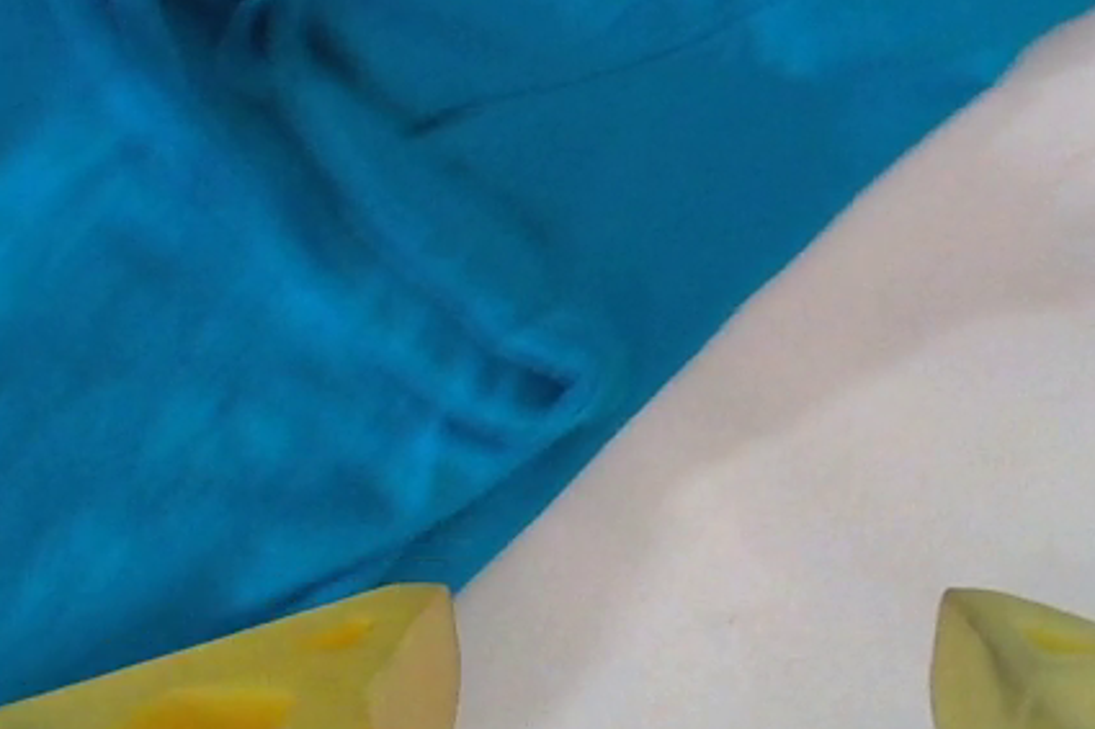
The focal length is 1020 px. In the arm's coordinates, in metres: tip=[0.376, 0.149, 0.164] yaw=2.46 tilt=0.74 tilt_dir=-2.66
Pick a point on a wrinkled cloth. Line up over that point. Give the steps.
Wrinkled cloth: at (382, 39)
Going straight down, the gripper lands at: (477, 543)
Gap right in the picture ≈ -0.029 m
Gap up in the picture ≈ 0.113 m
Picture right, in the arm's axes = (cos(yaw), sin(yaw)) = (cos(2.46), sin(2.46)) = (-0.777, 0.630)
Picture up, in the arm's axes = (-sin(yaw), cos(yaw)) = (-0.630, -0.777)
Move = gap right × picture right + gap up × picture up = -0.029 × (-0.777, 0.630) + 0.113 × (-0.630, -0.777) = (-0.049, -0.106) m
Target = tip + move = (0.376, 0.149) + (-0.049, -0.106) = (0.327, 0.043) m
Distance to move = √((-0.049)² + (-0.106)²) = 0.117 m
Lined up before the move (within 0.02 m)? 0.117 ≥ 0.02, so no
